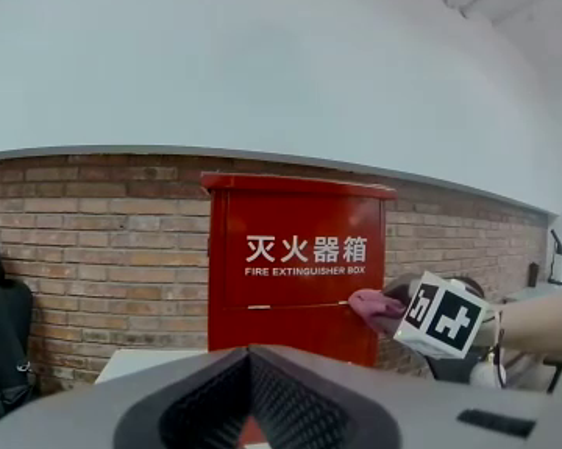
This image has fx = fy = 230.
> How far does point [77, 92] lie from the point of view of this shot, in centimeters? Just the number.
51.7
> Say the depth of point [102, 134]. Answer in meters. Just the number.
0.550
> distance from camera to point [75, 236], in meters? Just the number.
0.631
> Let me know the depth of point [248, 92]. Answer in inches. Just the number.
27.4
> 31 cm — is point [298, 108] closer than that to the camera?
no
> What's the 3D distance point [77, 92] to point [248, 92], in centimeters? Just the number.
55.6
